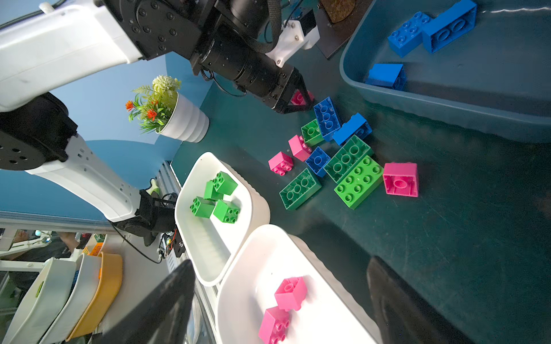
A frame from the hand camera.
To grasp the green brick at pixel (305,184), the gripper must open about 4 centimetres.
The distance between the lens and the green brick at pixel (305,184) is 31 centimetres.
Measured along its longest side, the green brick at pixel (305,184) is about 7 centimetres.
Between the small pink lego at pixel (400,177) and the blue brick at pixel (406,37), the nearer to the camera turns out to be the small pink lego.
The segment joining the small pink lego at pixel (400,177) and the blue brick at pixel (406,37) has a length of 19 centimetres.
